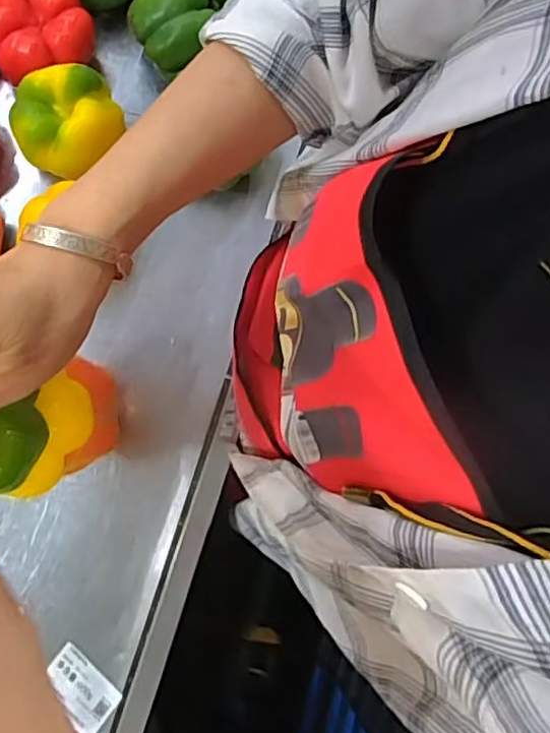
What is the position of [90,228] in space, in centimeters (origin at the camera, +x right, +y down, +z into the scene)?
(-8.3, -6.3, 26.8)

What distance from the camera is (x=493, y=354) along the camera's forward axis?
0.236 m

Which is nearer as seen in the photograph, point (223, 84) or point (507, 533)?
point (507, 533)

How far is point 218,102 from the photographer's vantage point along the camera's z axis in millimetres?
299

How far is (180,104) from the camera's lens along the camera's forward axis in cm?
29.3

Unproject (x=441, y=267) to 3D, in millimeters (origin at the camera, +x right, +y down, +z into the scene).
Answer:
(63, -40, 252)

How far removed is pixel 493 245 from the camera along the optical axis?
0.761ft

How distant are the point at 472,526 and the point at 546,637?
0.151 ft

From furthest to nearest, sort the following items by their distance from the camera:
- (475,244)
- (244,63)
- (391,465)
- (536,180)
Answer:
1. (244,63)
2. (391,465)
3. (475,244)
4. (536,180)

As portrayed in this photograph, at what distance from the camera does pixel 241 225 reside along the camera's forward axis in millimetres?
574

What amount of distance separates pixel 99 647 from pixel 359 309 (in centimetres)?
42.2

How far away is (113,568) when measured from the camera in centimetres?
55.0

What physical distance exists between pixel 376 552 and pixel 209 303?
322 mm

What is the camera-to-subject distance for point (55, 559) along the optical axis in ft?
1.760

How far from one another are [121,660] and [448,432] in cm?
41.9

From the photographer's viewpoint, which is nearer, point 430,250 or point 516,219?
point 516,219

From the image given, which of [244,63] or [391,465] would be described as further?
[244,63]

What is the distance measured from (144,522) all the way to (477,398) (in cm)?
38.6

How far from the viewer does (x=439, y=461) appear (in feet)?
0.819

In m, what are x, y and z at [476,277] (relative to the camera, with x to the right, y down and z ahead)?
(0.071, -0.035, 0.240)

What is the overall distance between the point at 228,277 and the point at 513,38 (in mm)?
379

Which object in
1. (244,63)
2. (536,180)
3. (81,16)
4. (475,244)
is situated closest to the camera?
(536,180)

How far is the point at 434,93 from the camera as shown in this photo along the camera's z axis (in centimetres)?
25.4
